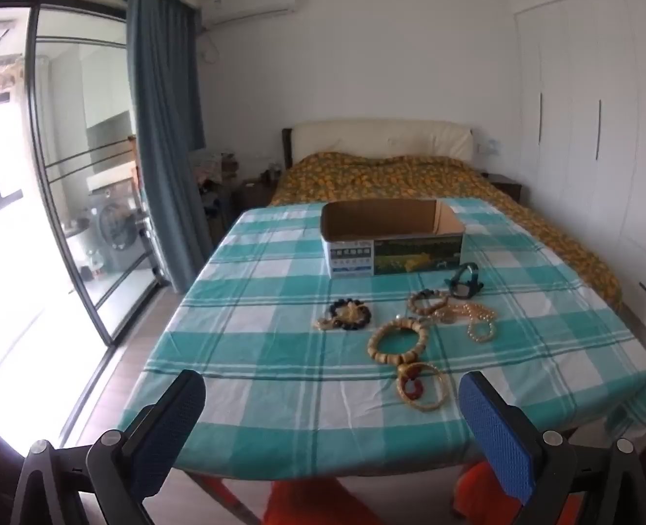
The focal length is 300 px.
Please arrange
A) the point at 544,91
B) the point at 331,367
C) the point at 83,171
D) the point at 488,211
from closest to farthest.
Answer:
the point at 331,367, the point at 488,211, the point at 544,91, the point at 83,171

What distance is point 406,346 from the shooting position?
40.8cm

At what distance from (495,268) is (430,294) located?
19.5cm

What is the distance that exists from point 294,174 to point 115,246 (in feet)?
5.625

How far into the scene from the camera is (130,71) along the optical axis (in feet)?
4.351

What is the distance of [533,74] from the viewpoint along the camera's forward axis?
191.3 centimetres

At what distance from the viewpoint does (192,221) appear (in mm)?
2037

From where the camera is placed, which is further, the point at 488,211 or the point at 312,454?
the point at 488,211

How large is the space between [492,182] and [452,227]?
2260 mm

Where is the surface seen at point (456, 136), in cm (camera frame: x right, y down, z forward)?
(118.7, -115.9, 237.2)

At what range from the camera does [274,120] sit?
251.7 centimetres

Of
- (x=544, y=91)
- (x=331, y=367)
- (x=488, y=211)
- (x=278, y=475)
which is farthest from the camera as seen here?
(x=544, y=91)

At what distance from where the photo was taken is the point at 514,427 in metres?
0.067

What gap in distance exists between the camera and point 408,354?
367 millimetres

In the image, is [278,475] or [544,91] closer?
[278,475]

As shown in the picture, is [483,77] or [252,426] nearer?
[252,426]

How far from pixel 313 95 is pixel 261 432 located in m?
2.693

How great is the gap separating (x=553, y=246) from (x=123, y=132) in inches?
127.13

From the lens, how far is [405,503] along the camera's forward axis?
709mm

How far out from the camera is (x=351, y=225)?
73.7 cm

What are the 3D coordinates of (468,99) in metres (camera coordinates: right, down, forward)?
(1.350, -1.577, 2.314)

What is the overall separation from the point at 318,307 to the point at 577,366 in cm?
44.3

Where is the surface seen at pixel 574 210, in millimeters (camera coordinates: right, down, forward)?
(2020, -479, 1786)
